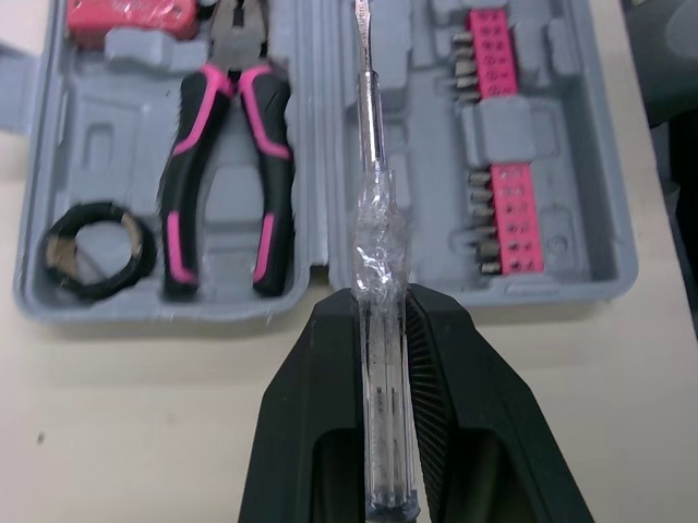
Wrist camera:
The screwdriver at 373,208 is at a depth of 4 inches.
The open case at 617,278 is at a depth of 6 inches.
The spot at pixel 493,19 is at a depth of 8 inches.
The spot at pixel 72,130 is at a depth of 8 inches.
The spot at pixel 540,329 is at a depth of 7 inches.
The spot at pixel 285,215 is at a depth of 7 inches.
